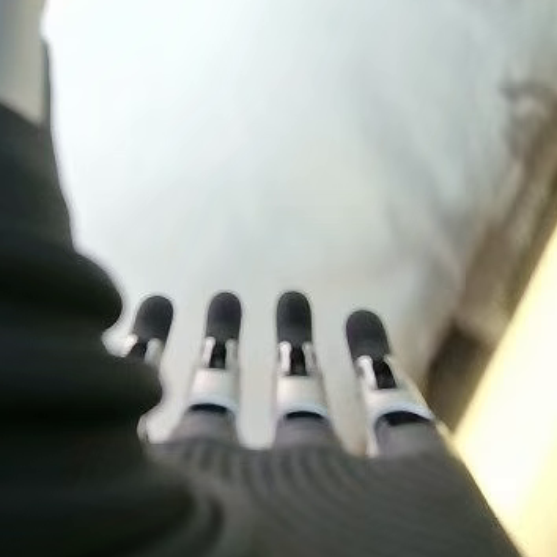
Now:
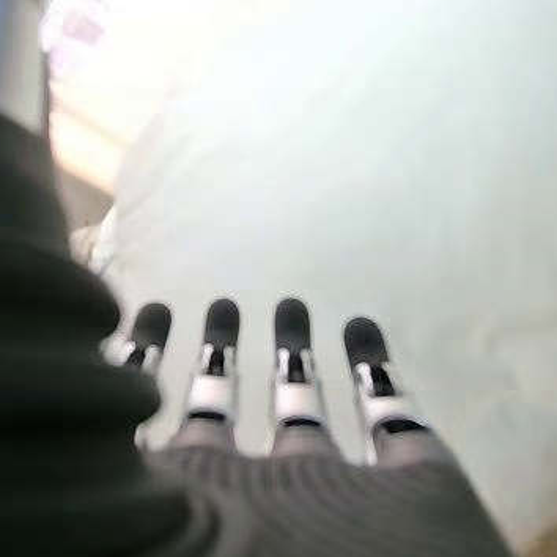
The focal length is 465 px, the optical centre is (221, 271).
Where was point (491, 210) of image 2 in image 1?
[270, 203]
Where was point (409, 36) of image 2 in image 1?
[178, 44]
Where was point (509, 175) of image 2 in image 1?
[278, 169]
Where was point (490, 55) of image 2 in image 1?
[245, 59]
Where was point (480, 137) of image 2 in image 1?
[251, 137]
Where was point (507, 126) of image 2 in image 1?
[270, 124]
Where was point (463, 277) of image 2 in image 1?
[260, 269]
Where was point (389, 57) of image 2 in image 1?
[164, 66]
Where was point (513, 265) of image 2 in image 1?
[296, 250]
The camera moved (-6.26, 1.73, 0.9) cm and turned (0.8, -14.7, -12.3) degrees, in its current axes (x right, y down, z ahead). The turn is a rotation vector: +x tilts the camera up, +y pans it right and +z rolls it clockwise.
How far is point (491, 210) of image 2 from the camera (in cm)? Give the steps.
In image 1: (270, 203)
Lens distortion: small
With the camera's turn undone = (270, 203) rotated by (-0.8, 14.7, 12.3) degrees = (410, 231)
Parallax in x = 410 − 491 = -81 px
Pixels from centre = 410 − 221 = 189 px
Depth = (focal length × move right − pixels from centre × move ahead) / parallax = (465 × (-6.26) − 189 × 0.9) / (-81) = (-2910.9 − 170.1) / (-81) = -3081 / (-81) = 38.0 cm
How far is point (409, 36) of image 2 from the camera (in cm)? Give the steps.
In image 1: (178, 44)
Lens distortion: small
With the camera's turn undone = (178, 44) rotated by (-0.8, 14.7, 12.3) degrees = (347, 56)
Parallax in x = 347 − 409 = -62 px
Pixels from centre = 347 − 221 = 126 px
Depth = (focal length × move right − pixels from centre × move ahead) / parallax = (465 × (-6.26) − 126 × 0.9) / (-62) = (-2910.9 − 113.4) / (-62) = -3024.3 / (-62) = 48.8 cm
